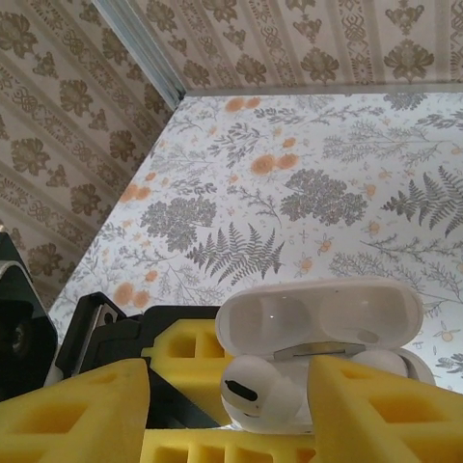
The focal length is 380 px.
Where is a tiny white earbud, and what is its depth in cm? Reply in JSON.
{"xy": [387, 361], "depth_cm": 10.4}
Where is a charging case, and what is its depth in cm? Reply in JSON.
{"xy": [373, 313], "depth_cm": 10.5}
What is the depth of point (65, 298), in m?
0.66
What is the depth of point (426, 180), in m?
0.47
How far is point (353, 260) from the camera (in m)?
0.46
